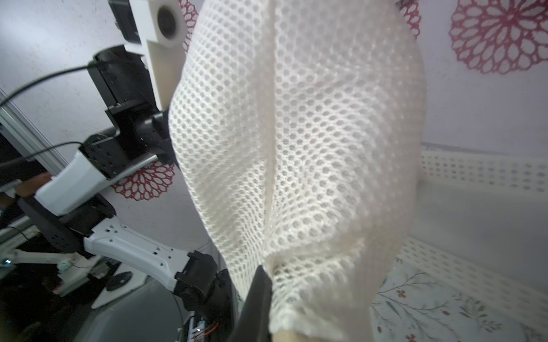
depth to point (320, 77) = 69 millimetres
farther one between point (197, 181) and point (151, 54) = Point (151, 54)
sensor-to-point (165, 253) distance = 408 millimetres
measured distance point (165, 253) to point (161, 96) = 343 millimetres
